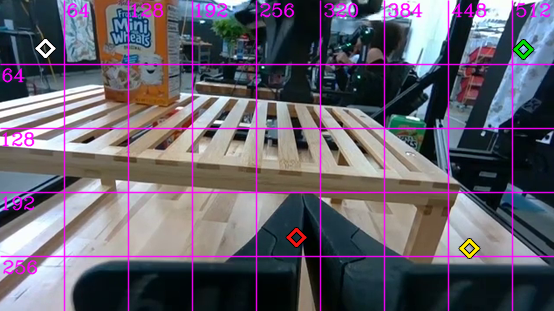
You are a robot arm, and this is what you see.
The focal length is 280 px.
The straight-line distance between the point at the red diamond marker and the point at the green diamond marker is 2.622 m.
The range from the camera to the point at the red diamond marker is 0.069 m.
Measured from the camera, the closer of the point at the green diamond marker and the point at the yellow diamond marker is the point at the yellow diamond marker.
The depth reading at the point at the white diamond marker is 3.943 m.
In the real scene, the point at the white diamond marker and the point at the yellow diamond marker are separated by 5.252 m, point to point.
